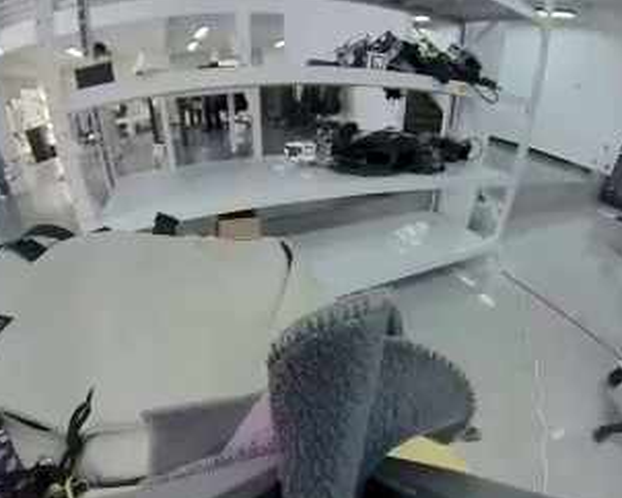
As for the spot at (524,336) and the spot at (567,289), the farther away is the spot at (567,289).
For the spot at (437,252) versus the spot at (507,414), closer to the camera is the spot at (507,414).
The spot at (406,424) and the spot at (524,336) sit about one hundred sixty centimetres from each other.
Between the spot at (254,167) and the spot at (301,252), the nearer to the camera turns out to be the spot at (254,167).
